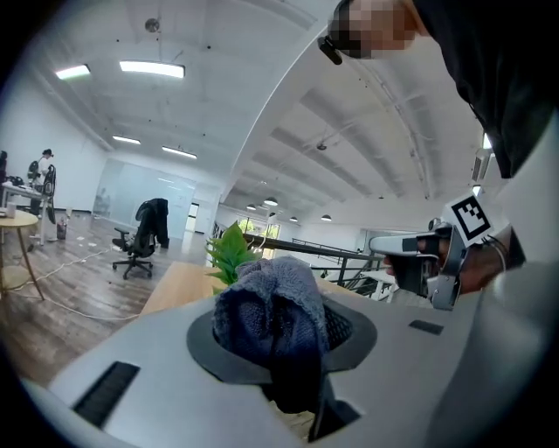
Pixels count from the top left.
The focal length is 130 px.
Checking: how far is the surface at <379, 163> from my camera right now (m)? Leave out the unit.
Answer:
3.144
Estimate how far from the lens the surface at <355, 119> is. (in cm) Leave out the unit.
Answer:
207.0
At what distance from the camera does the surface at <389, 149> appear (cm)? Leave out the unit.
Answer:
246.3
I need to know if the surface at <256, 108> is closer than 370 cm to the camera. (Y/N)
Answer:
Y.
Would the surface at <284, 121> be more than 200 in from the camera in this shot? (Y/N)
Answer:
N.
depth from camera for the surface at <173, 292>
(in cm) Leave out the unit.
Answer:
41.1
